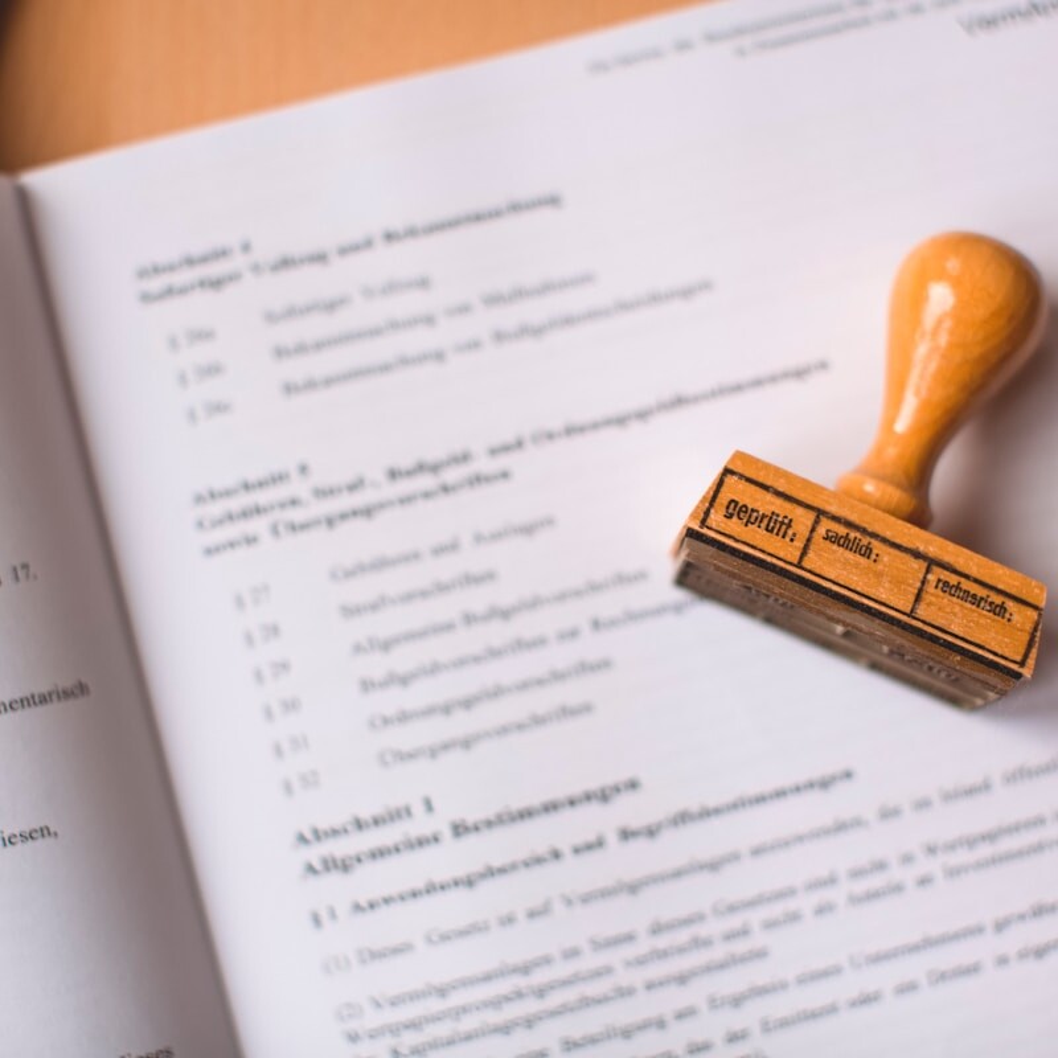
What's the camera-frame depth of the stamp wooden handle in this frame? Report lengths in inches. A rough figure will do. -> In camera coordinates, the stamp wooden handle has a depth of 10in.
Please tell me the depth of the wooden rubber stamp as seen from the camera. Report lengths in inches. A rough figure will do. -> The wooden rubber stamp appears at a camera distance of 10in.
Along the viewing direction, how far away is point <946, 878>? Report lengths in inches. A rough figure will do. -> The distance between the camera and point <946, 878> comes out to 11in.
